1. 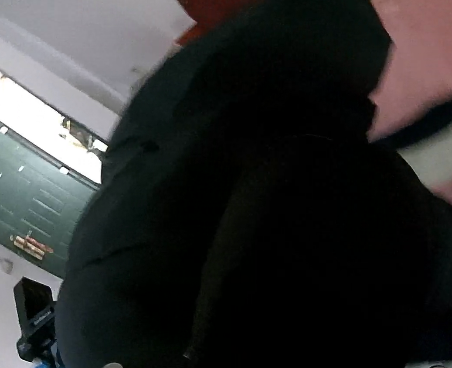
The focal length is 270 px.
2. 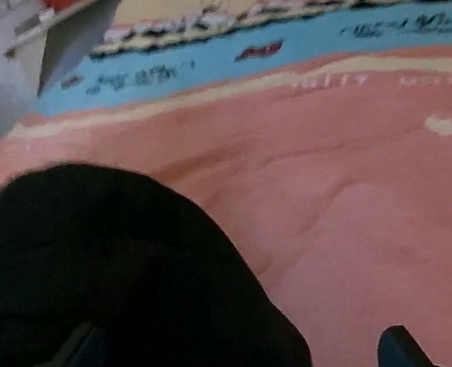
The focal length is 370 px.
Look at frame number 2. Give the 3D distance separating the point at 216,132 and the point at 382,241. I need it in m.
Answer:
0.25 metres
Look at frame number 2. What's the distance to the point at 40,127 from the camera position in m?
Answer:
0.69 metres
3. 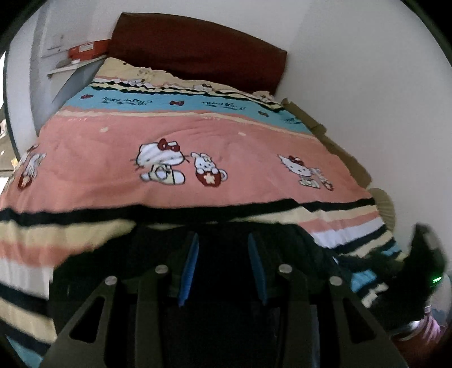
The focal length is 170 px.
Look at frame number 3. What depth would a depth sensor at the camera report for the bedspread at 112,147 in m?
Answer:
0.41 metres
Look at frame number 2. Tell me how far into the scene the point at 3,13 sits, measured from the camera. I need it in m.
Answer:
0.97 metres
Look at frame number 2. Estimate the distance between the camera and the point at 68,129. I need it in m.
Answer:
0.61 metres
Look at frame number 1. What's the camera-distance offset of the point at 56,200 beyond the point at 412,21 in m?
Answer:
1.51 metres
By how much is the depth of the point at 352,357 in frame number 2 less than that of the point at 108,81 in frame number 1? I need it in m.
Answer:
1.08 metres
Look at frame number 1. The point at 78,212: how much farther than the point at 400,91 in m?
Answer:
1.66 metres
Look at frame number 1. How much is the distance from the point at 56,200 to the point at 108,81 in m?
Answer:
1.08 metres
